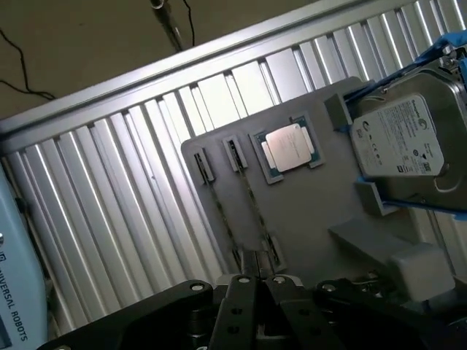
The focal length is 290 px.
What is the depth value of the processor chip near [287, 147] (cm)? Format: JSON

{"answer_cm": 29.2}

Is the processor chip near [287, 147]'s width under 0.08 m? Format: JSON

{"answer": true}

